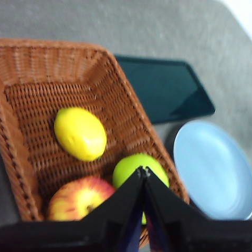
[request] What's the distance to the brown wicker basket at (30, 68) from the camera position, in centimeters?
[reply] 35 cm or so.
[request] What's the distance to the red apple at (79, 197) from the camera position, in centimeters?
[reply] 24 cm or so.
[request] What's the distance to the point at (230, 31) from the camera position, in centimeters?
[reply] 87 cm or so.
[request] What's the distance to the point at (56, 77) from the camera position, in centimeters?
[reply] 38 cm or so.
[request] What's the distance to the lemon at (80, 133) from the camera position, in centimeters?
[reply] 29 cm or so.
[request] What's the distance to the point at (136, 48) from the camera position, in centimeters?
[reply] 54 cm or so.
